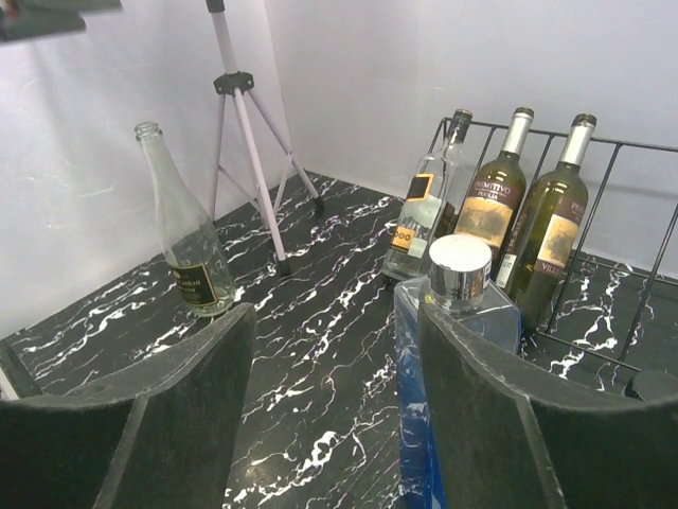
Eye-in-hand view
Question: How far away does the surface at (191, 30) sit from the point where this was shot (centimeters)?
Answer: 78.7 centimeters.

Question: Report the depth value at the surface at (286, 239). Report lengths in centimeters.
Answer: 82.1 centimeters.

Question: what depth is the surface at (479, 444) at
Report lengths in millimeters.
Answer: 86 millimeters.

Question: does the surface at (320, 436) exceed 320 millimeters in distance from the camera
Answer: Yes.

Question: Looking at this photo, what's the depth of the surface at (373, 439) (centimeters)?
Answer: 47.3 centimeters.

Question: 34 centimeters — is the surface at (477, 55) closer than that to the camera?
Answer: No.

